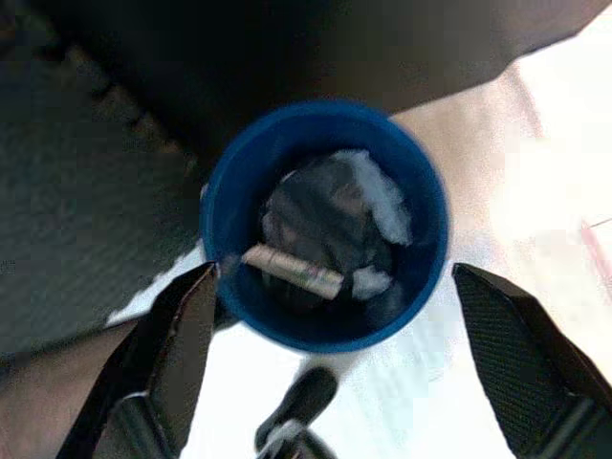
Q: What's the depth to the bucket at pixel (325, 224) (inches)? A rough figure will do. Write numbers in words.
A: twenty-one inches
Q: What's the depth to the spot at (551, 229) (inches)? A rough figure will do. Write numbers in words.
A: twenty-five inches
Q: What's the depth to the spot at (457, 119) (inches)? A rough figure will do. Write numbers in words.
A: twenty-seven inches
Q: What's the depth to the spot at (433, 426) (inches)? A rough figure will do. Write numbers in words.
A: twenty-four inches
